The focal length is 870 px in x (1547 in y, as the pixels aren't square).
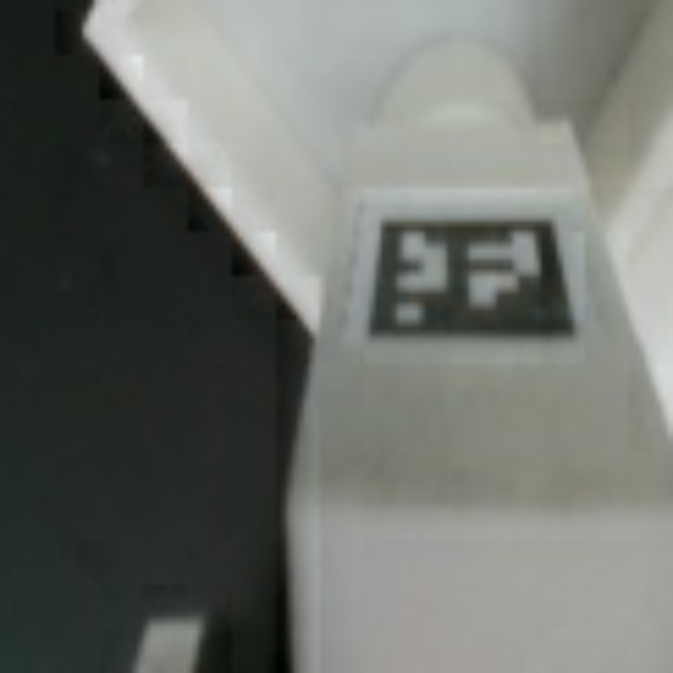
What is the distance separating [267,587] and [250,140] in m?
0.05

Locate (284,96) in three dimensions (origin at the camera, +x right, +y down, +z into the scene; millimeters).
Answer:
(-9, -23, 148)

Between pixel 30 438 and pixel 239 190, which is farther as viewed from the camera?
pixel 30 438

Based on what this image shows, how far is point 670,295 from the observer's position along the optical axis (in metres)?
0.12

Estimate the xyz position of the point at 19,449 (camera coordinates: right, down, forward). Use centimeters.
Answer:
(-5.8, 1.1, 16.9)

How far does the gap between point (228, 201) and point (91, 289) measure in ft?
0.12

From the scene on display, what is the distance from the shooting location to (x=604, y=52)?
0.14m

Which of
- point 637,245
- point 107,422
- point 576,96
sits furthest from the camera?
point 107,422

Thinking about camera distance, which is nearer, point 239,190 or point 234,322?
point 239,190

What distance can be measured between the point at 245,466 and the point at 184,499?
1.2 centimetres

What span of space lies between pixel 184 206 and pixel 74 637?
55 millimetres

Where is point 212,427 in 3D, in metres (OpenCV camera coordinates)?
(-0.023, 0.009, 0.164)

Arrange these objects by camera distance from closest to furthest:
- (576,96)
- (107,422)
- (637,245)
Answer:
(637,245) → (576,96) → (107,422)

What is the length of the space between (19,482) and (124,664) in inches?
1.10

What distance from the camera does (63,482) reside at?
0.556 ft

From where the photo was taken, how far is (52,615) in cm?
17.6

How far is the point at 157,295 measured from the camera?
15.9 centimetres

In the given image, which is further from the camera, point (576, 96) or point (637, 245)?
point (576, 96)

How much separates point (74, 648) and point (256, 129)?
0.238ft

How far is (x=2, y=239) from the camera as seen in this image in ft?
0.52

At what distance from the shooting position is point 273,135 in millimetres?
146

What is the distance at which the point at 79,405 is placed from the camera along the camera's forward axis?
0.17 meters

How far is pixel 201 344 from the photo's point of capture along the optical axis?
0.16 m
